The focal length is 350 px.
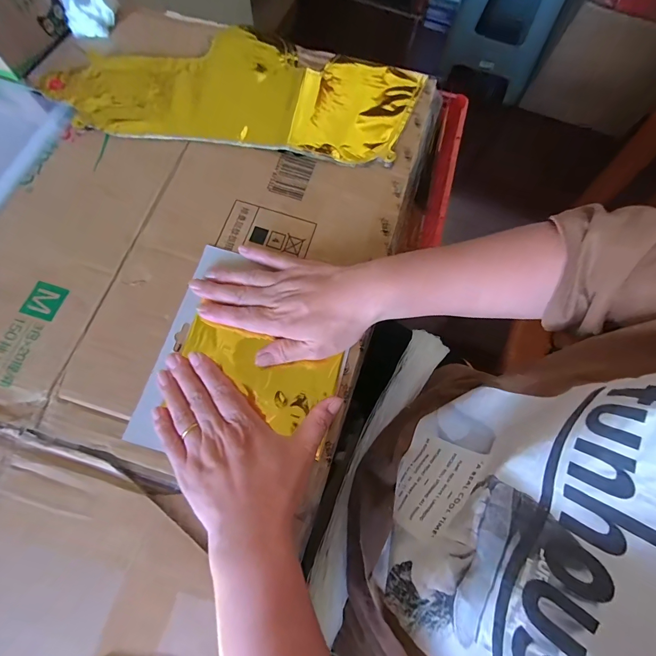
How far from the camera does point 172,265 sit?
0.34m

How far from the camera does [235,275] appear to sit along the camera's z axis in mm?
329

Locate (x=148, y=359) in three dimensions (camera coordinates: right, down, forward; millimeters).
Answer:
(-162, 28, 312)

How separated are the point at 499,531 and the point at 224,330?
0.26 m

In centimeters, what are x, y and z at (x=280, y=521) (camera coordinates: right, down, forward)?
(-3.3, 13.5, 24.3)

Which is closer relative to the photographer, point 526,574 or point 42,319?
point 526,574

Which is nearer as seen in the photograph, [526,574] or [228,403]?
[526,574]

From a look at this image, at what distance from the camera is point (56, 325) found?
0.32 meters

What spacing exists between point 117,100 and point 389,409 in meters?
0.51

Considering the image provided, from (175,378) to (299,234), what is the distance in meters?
0.18

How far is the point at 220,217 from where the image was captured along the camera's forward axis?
1.183ft

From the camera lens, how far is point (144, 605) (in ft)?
0.83

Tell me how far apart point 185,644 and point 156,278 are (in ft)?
0.97

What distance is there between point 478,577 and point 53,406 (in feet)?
1.12

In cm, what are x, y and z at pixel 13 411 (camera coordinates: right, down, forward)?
(-26.7, 7.1, 29.4)

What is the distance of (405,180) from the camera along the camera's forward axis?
39.1 centimetres

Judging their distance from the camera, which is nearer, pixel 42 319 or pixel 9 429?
pixel 9 429

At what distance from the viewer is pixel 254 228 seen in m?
0.36

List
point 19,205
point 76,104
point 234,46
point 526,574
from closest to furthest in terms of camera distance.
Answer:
point 526,574, point 19,205, point 76,104, point 234,46

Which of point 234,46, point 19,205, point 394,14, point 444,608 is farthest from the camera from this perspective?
point 394,14

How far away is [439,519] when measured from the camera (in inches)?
10.82

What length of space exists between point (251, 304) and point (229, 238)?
86 millimetres

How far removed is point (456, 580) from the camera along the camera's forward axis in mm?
206
